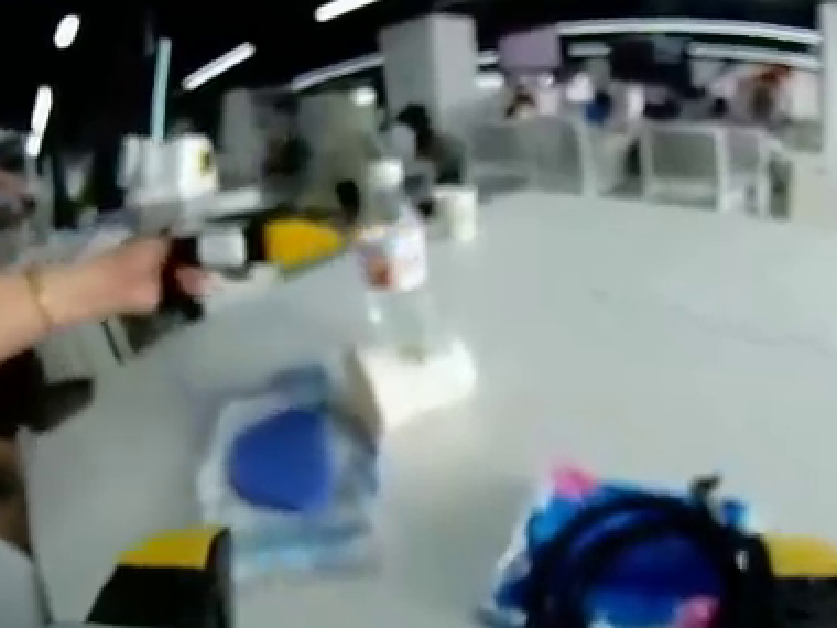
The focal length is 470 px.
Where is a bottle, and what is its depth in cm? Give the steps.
Location: (388, 223)
Edges: (361, 263), (426, 253)
Span in the image = sqrt((426 - 361)^2 + (263 - 253)^2) = 66 px
True span ≈ 6.1 cm
Depth = focal length * true span / span in the image = 470 * 6.1 / 66 = 43.4 cm
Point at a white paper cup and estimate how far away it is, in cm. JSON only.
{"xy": [457, 206], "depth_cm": 75.2}
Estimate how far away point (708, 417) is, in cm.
32.4
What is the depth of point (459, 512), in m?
0.267
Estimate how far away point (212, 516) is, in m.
0.244
